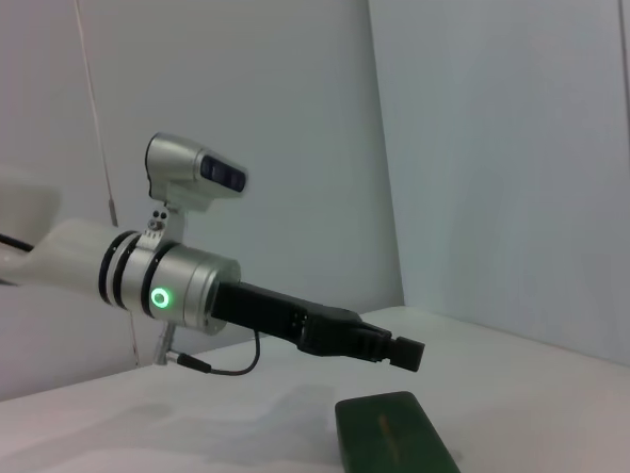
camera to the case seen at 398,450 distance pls It's 42.7 cm away.
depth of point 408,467 That's 40.3 cm.
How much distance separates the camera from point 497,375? That's 64.9 cm.
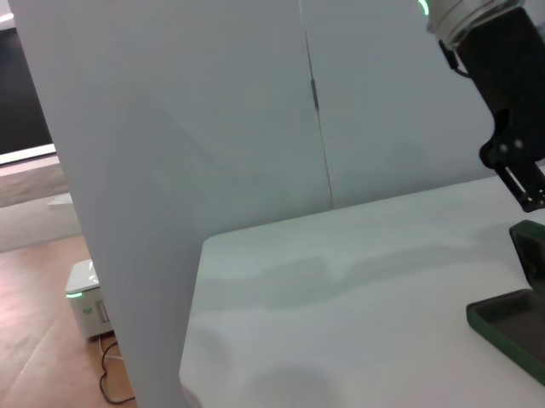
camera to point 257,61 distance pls It's 77.7 cm away.
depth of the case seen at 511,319 That's 44.0 cm.
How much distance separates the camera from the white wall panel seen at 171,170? That's 81.0 cm.
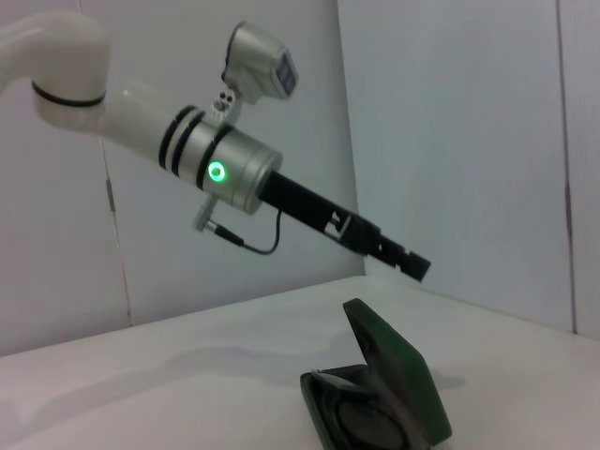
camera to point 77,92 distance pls It's 40.8 cm away.
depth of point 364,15 That's 83.7 cm.
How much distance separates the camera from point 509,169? That's 64.4 cm.
